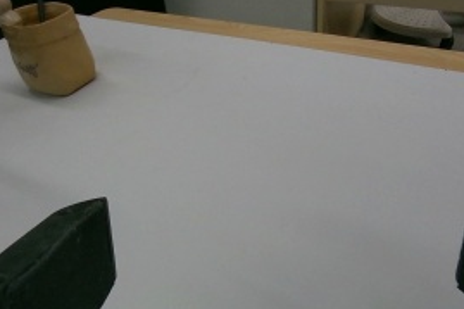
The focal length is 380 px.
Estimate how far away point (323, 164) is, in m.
0.290
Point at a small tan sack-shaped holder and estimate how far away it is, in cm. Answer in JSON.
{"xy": [49, 49], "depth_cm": 37.7}
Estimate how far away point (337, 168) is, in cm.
28.5
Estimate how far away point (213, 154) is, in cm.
31.2
